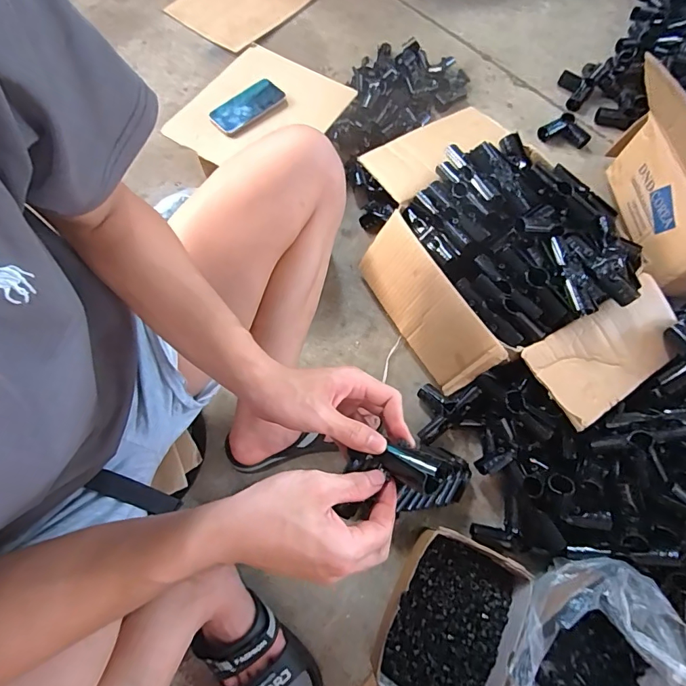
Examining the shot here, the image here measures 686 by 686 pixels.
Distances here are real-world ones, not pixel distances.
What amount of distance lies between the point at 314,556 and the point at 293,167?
15.90 inches

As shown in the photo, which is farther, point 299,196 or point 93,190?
point 299,196

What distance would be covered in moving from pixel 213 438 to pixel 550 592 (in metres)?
0.527

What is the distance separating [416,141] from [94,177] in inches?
25.16

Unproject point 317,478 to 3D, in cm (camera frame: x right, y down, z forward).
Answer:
(-1.9, 10.1, 32.7)

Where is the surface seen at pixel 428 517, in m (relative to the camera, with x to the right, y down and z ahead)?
(0.135, 0.276, 0.690)

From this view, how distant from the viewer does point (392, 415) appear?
1.265 feet

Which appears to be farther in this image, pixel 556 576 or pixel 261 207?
pixel 556 576

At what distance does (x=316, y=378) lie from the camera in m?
0.376

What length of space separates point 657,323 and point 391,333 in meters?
0.422

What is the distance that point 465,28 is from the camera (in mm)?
1111

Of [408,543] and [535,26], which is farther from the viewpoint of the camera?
[535,26]

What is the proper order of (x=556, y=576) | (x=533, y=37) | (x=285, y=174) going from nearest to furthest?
(x=285, y=174) → (x=556, y=576) → (x=533, y=37)

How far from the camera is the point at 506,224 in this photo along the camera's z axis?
706 millimetres

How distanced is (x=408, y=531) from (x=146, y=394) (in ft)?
1.463

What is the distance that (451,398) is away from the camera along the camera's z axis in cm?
70.9

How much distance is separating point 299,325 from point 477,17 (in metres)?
1.046

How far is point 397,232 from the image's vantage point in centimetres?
74.3

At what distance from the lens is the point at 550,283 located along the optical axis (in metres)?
0.650

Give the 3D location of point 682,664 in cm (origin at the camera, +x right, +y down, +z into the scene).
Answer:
(40.5, 38.4, 52.4)

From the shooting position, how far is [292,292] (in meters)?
0.578

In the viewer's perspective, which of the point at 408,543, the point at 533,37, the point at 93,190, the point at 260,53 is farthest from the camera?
the point at 533,37

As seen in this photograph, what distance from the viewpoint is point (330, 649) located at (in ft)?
2.051
